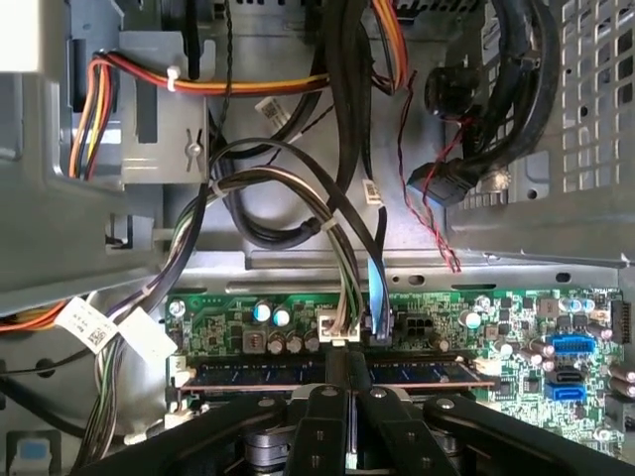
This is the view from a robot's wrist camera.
Input: what depth is point column 555, row 31 at
In inches, please.
Output: Approximately 4.6 inches.
Input: Compute the depth of point column 522, row 52 in camera coordinates. In inches, please.
Output: Approximately 4.6 inches.
Input: Work out how much farther point column 134, row 219 lies from the camera than point column 540, row 28 does. In inches, please.
Output: Approximately 3.4 inches.
Input: What depth would a depth sensor at the camera report for point column 407, row 16? In inches, please.
Output: Approximately 8.3 inches.
Input: From the camera, how far is point column 93, row 43? In inches, please.
Output: Approximately 7.7 inches.
Input: Distance of point column 436, row 132 from the lens? In inches, please.
Output: Approximately 8.5 inches.
Input: What is the true 3D distance from point column 407, row 16 to point column 93, row 43? In inches, please.
Output: Approximately 6.5 inches.
